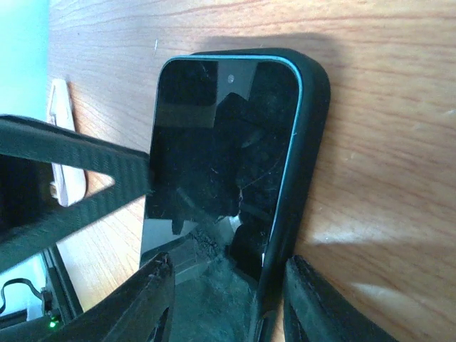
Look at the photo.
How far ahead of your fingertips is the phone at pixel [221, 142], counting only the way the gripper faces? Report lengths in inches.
around 1.0 inches

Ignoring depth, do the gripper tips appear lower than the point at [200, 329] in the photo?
no

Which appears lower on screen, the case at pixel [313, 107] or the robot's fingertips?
the robot's fingertips

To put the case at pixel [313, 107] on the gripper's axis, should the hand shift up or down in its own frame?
up

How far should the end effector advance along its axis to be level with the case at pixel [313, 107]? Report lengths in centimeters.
around 0.9 centimeters

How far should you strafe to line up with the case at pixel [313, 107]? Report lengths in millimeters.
right 23 millimeters

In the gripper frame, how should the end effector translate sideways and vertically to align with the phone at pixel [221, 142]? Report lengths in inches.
left 0.2 inches; up 1.4 inches

